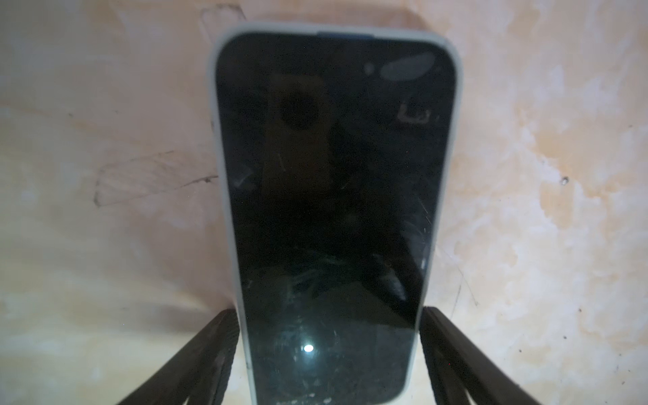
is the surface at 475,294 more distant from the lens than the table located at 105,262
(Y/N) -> Y.
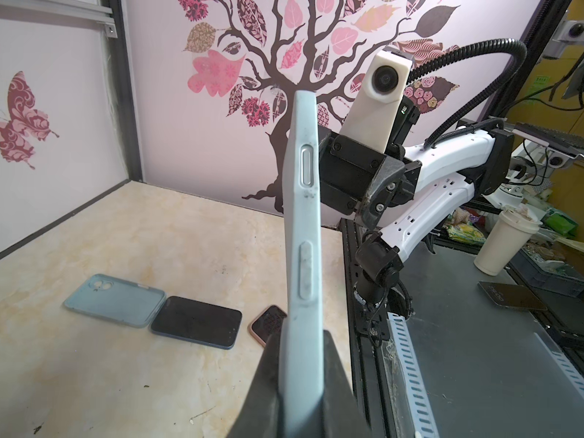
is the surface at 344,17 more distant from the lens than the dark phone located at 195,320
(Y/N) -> Y.
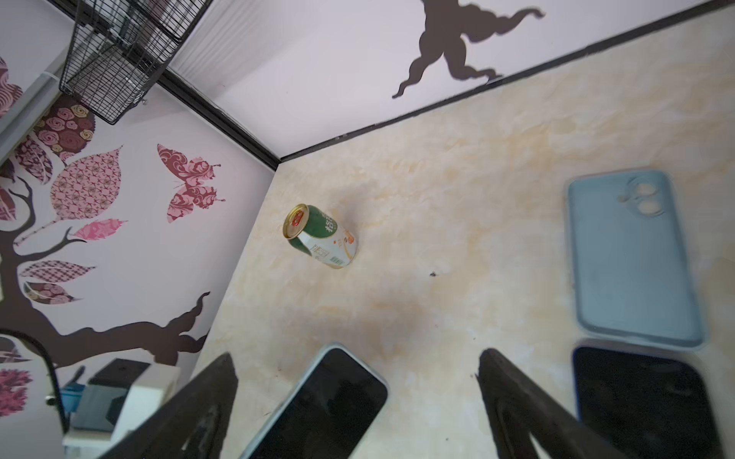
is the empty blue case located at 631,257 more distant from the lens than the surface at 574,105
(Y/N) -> N.
